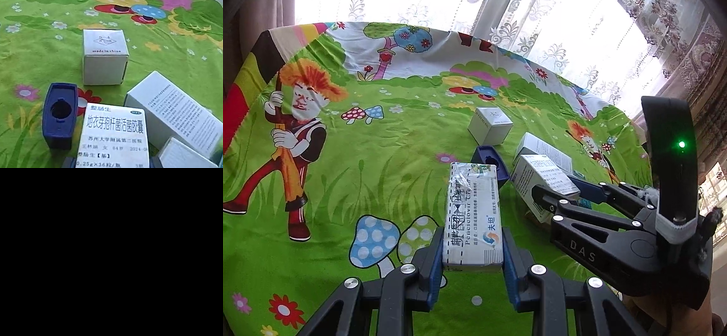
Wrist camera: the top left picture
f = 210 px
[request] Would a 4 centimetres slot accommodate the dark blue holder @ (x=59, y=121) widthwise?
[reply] Yes
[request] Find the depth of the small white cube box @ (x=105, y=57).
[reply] Looks like 18.3 centimetres.
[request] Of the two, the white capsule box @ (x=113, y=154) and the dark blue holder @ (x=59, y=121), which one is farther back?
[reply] The dark blue holder is further away.
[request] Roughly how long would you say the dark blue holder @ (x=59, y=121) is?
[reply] About 5.5 centimetres, I think.
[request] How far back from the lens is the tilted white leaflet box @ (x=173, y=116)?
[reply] About 16.1 centimetres.
